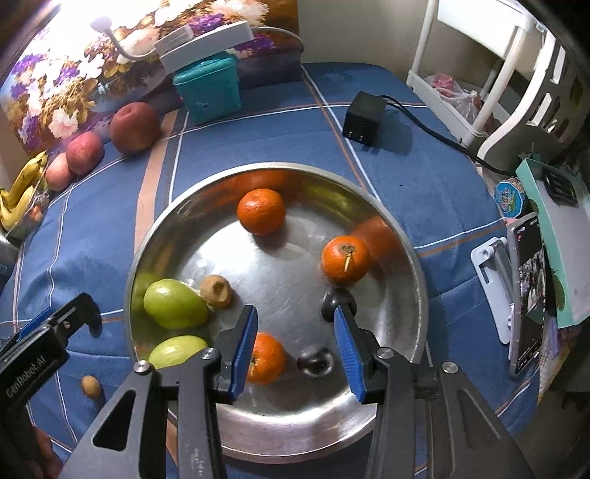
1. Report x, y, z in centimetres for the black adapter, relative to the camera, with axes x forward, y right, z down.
[20.2, 7.3, -14.4]
